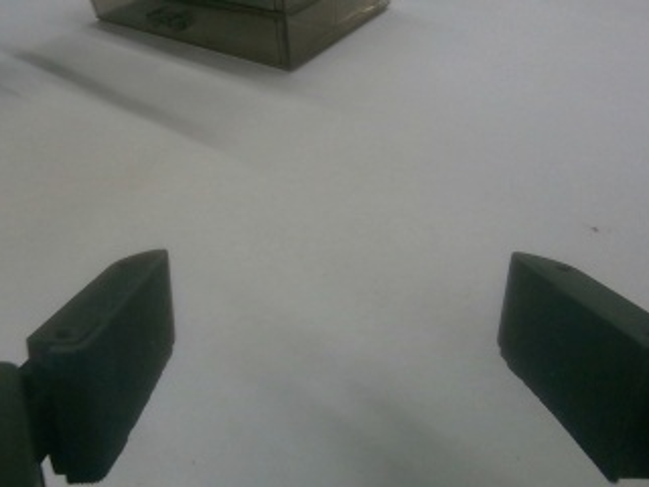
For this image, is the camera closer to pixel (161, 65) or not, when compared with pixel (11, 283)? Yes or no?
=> No.
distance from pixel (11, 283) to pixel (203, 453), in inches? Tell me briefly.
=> About 4.7 inches apart.
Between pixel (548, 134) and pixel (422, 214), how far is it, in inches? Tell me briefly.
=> 3.7 inches or so.
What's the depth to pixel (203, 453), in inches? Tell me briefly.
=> 5.3 inches from the camera.
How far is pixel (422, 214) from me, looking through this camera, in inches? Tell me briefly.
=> Around 8.0 inches.
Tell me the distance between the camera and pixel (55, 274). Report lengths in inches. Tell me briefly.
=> 7.3 inches, roughly.
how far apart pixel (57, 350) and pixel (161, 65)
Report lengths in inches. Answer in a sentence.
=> They're about 12.1 inches apart.
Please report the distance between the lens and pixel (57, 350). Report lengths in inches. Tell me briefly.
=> Close to 2.4 inches.
